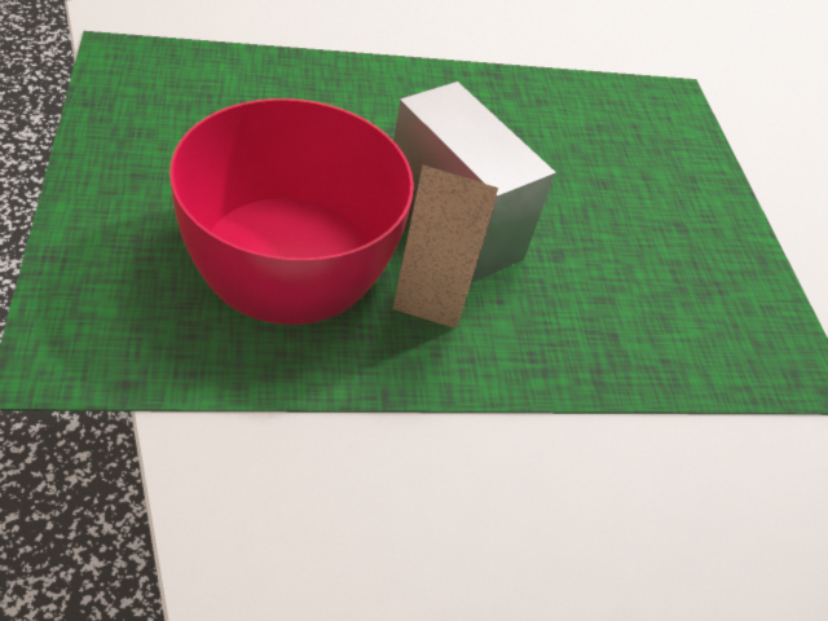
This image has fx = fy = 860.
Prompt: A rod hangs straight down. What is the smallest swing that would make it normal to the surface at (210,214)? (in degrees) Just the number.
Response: 69

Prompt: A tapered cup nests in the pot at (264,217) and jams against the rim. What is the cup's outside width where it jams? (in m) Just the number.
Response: 0.150

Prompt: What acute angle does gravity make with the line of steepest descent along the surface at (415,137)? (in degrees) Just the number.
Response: 0

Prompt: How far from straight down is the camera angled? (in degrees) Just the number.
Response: 41

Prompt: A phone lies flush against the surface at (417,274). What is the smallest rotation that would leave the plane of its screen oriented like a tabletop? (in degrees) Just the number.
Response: 90

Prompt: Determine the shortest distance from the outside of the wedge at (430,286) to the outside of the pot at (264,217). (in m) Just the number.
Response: 0.005

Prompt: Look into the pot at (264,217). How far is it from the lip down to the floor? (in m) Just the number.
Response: 0.078

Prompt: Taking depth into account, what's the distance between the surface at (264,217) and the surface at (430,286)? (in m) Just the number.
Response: 0.144

